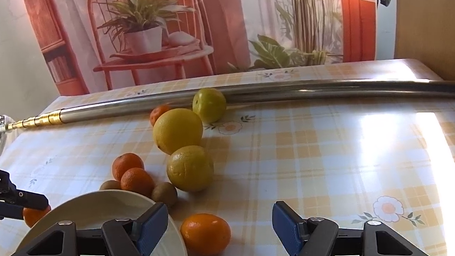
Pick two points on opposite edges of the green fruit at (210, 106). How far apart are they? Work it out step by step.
Real size ≈ 4.7 cm
Opposite edges: (197, 91), (220, 117)
Apparent size = √((220 - 197)² + (117 - 91)²) = 35 px
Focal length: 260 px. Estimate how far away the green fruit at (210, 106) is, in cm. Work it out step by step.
Depth = focal length × real size / apparent size = 260 × 4.7 / 35 = 34.9 cm
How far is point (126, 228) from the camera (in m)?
0.092
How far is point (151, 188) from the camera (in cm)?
25.1
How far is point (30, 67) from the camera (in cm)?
103.8
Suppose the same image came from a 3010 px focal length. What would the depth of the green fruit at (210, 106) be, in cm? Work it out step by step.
Depth = focal length × real size / apparent size = 3010 × 4.7 / 35 = 404.2 cm
